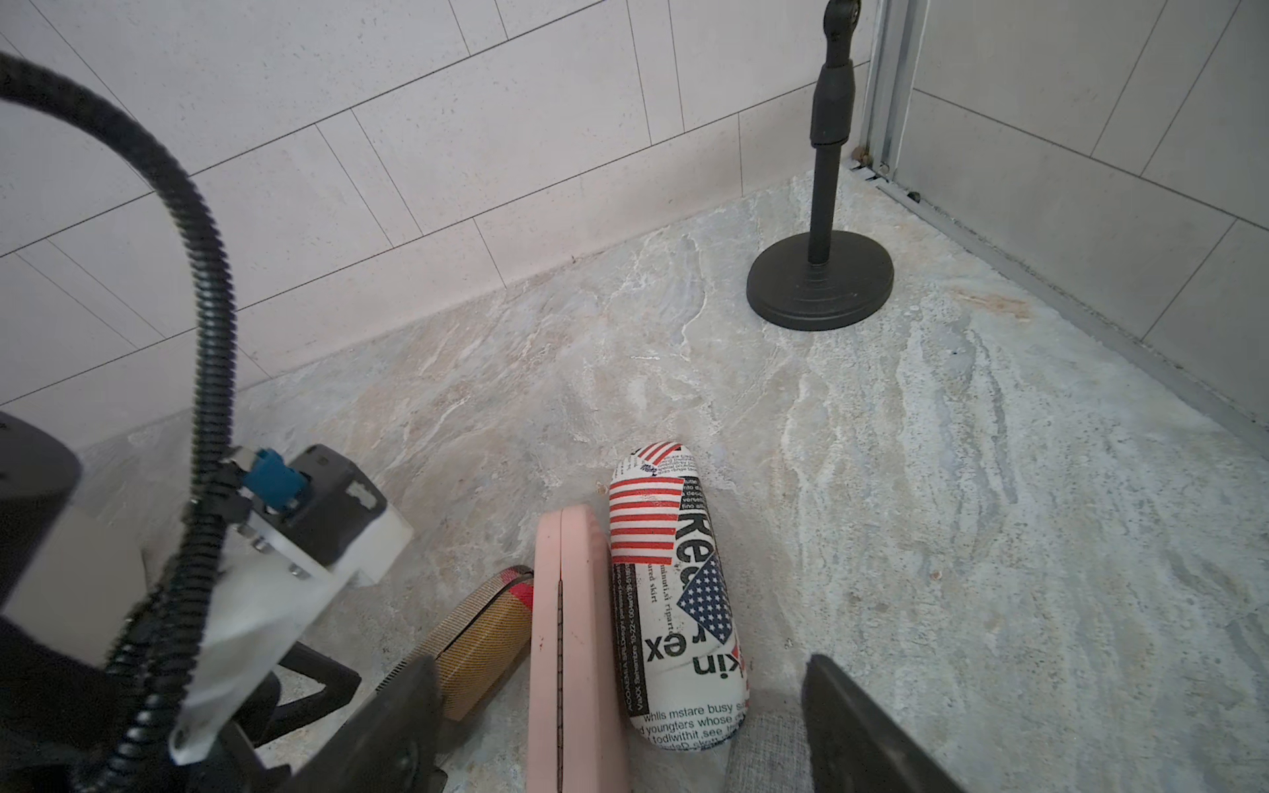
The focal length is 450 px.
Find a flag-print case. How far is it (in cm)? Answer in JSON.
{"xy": [671, 591], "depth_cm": 22.9}
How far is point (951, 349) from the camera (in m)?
0.314
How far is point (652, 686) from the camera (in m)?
0.211
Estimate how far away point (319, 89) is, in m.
0.410
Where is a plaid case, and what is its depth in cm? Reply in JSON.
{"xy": [480, 632], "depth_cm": 22.5}
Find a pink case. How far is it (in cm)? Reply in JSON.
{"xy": [570, 652], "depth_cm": 19.3}
